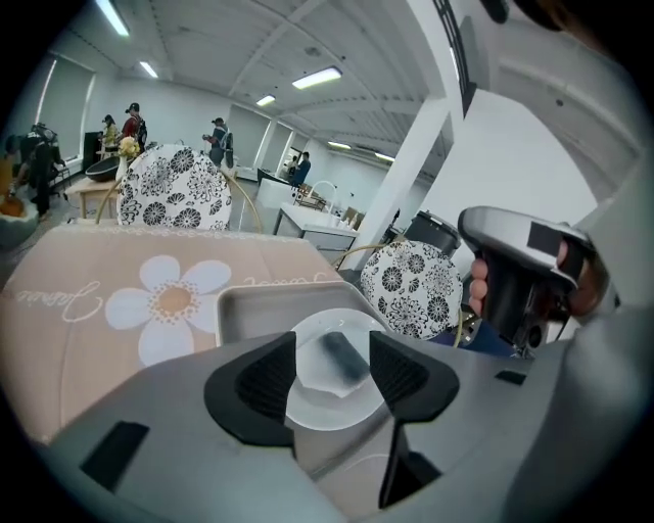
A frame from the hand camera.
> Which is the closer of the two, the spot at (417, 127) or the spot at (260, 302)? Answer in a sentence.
That's the spot at (260, 302).
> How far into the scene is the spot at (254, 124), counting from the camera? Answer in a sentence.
It's about 13.1 ft away.
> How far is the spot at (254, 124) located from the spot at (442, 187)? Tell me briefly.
Approximately 19.6 ft.
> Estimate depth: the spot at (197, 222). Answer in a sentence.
I'd estimate 1.5 ft.
